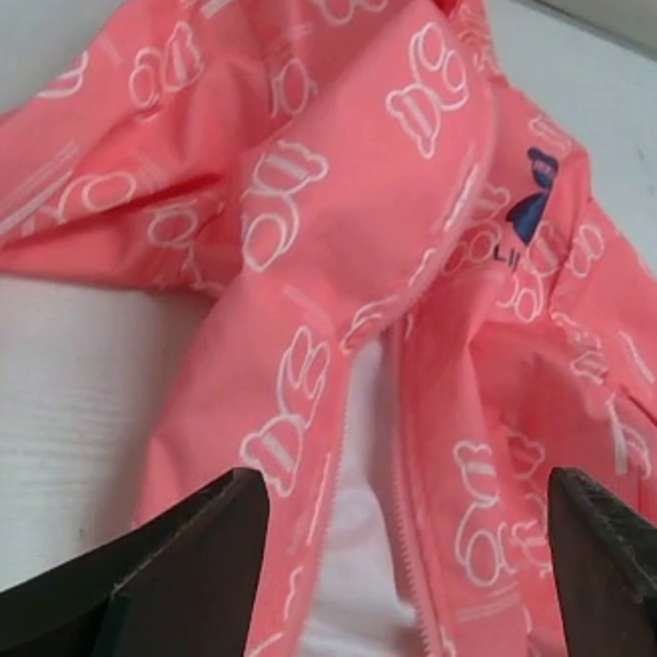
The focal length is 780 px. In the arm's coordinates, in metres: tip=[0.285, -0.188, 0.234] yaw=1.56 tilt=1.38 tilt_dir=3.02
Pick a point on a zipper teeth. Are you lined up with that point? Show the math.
Zipper teeth: pixel (434, 650)
Spot straight below the gripper: (141, 643)
Gap right in the picture: about 0.128 m
Gap up in the picture: about 0.004 m
Picture right, in the arm's axes = (cos(yaw), sin(yaw)) = (cos(1.56), sin(1.56)) = (0.011, 1.000)
Picture up, in the arm's axes = (-sin(yaw), cos(yaw)) = (-1.000, 0.011)
Move = gap right * picture right + gap up * picture up = 0.128 * (0.011, 1.000) + 0.004 * (-1.000, 0.011) = (-0.003, 0.128) m
Goal = tip + move = (0.285, -0.188) + (-0.003, 0.128) = (0.282, -0.060) m
Length of the move = sqrt((-0.003)^2 + 0.128^2) = 0.128 m
Lined up (within 0.02 m)? 0.128 >= 0.02, so no
